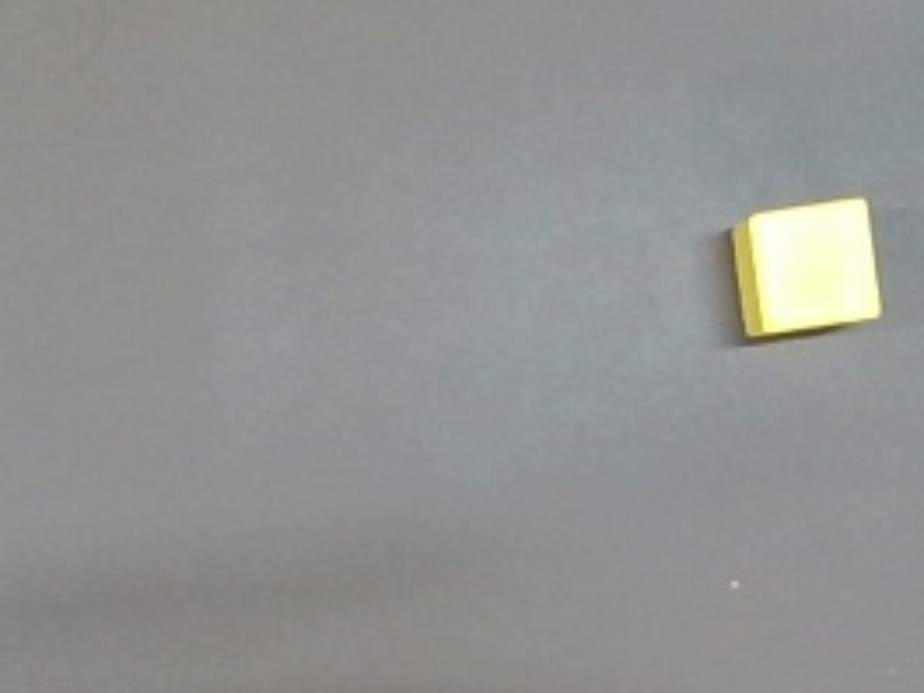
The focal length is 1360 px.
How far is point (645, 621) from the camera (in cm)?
60.9
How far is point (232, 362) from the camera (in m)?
0.600
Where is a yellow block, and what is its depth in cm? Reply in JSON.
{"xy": [813, 267], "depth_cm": 55.2}
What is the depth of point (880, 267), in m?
0.596
